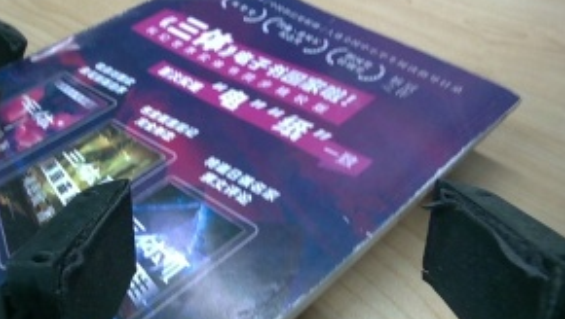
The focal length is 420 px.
Give me the depth of the top magazine located at (x=221, y=139). Use centimetres. Answer: 16.3 centimeters
Range to the spot at pixel (x=530, y=67) (centimetres)? Answer: 24.4 centimeters
From this vantage point, how far off is the spot at pixel (x=546, y=228) (centimetres)? Answer: 7.5 centimeters
What's the camera depth reading for the spot at pixel (x=209, y=94) (centimetres)? Answer: 18.2 centimeters
Determine the distance from the spot at pixel (x=503, y=35) to the top magazine located at (x=221, y=139). Use centimetres. Answer: 19.6 centimeters
is the spot at pixel (x=503, y=35) closer than 10 centimeters to the camera Answer: No
what depth is the spot at pixel (x=412, y=20) at
Use centimetres. Answer: 28.1 centimeters
Taking depth into account, what's the distance between the spot at pixel (x=376, y=308) and the spot at pixel (x=530, y=67) (centimetres)? Answer: 17.1 centimeters
